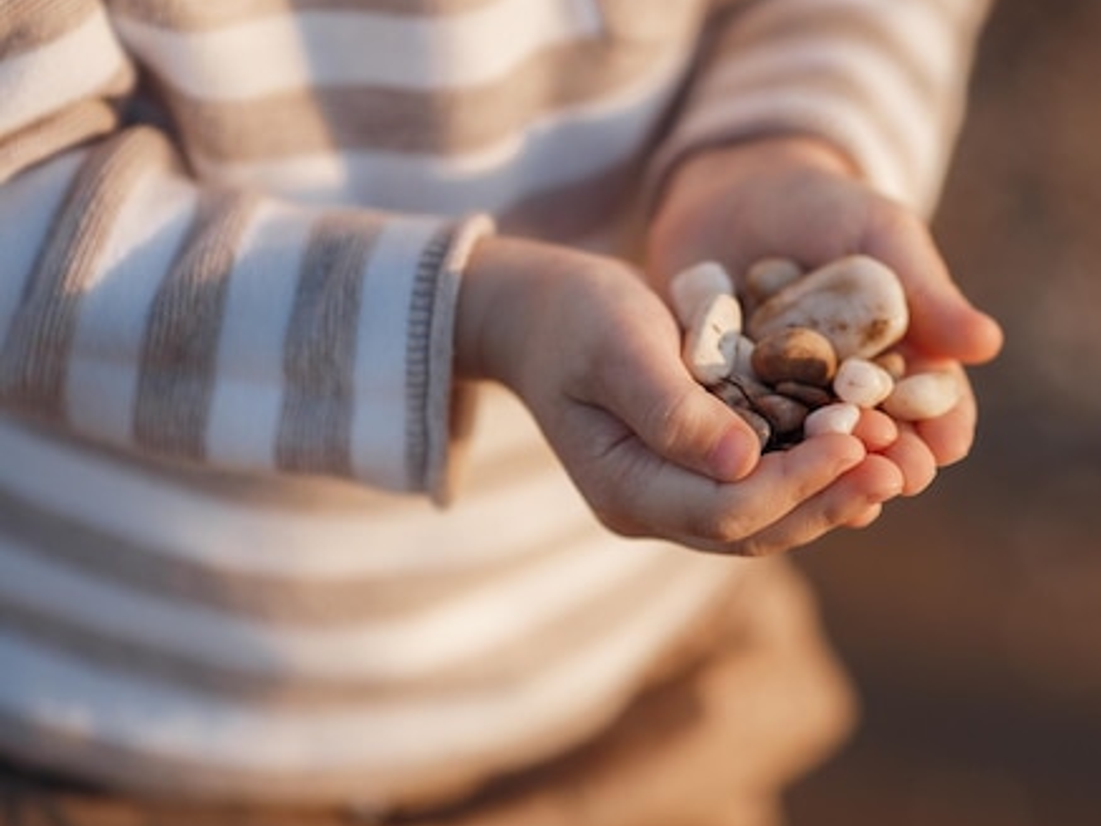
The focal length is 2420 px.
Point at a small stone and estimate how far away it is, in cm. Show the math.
Pixel: (840, 305)
Edges: (752, 313), (908, 305)
Apparent span = sqrt((908 - 752)^2 + (313 - 305)^2) = 156 px
Physical span: about 3.5 cm
Depth = focal length * physical span / apparent span = 2420 * 3.5 / 156 = 54.3 cm
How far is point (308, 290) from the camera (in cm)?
53.2
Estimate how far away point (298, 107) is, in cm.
56.8
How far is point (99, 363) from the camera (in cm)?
52.9
